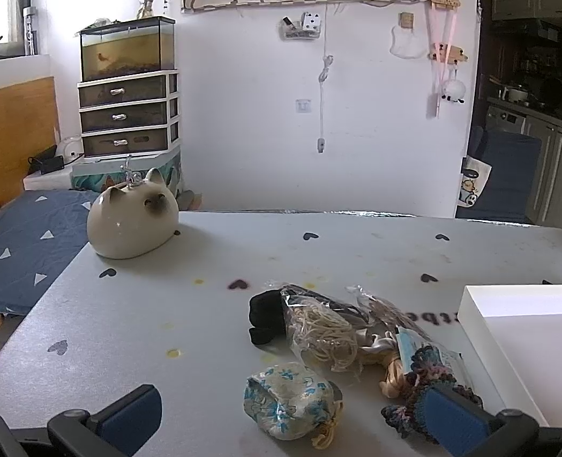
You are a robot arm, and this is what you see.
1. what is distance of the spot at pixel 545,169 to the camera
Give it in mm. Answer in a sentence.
The range from the camera to the spot at pixel 545,169 is 2369 mm.
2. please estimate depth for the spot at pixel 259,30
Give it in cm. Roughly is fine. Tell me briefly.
The spot at pixel 259,30 sits 136 cm from the camera.
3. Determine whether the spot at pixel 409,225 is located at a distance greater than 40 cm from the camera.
yes
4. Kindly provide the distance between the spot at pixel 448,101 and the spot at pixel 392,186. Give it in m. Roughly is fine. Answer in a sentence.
The segment joining the spot at pixel 448,101 and the spot at pixel 392,186 has a length of 0.43 m.
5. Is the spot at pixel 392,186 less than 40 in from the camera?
no
